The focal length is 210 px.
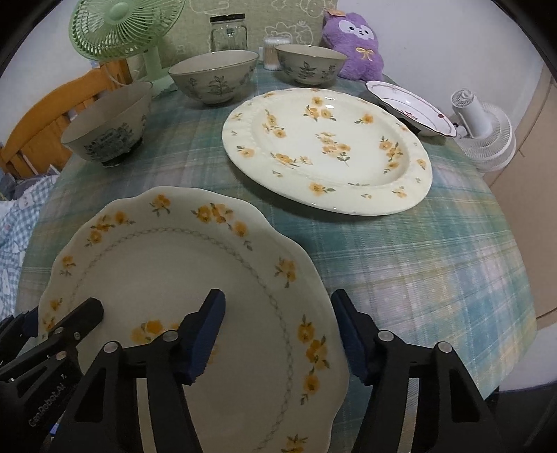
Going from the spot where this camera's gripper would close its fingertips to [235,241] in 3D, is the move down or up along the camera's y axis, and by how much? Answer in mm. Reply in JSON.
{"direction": "up", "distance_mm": 35}

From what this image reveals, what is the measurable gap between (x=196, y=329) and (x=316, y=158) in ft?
0.574

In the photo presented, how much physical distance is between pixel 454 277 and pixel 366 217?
10.3cm

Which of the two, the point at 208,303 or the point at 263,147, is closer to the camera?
the point at 208,303

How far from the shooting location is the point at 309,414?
0.077 metres

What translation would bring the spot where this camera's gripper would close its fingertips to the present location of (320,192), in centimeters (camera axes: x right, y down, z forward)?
(2.7, -6.6, 0.5)

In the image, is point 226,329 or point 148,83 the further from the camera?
point 148,83

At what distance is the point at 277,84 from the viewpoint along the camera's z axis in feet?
0.996

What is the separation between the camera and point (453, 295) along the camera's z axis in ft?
0.443

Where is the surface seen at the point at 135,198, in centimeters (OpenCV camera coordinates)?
(-9.9, -2.9, 12.5)

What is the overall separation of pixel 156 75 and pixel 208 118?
26.5 centimetres

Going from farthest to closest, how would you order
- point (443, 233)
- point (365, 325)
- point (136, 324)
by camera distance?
point (443, 233), point (136, 324), point (365, 325)

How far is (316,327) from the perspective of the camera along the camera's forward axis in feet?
0.312

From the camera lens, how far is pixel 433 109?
0.892 ft

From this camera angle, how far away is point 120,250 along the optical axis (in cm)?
12.5

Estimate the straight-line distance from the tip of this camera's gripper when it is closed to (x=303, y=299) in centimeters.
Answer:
2.9

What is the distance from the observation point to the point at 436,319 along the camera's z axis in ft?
0.414

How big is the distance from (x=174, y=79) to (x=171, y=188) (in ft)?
0.632

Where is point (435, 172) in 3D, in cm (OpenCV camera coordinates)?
(20.2, -8.4, 21.0)

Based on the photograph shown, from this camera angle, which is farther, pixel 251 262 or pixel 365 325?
pixel 251 262

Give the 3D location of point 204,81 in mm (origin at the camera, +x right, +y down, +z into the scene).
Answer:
(-86, -187, 195)

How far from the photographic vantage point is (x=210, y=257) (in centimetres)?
13.0

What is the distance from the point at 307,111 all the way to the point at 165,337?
0.258 metres

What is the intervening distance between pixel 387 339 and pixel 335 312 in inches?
1.25

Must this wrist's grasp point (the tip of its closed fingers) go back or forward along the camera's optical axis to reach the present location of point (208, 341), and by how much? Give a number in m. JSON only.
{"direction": "back", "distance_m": 0.045}

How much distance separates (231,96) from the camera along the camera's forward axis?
246mm

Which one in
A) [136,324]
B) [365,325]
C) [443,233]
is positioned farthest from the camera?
[443,233]
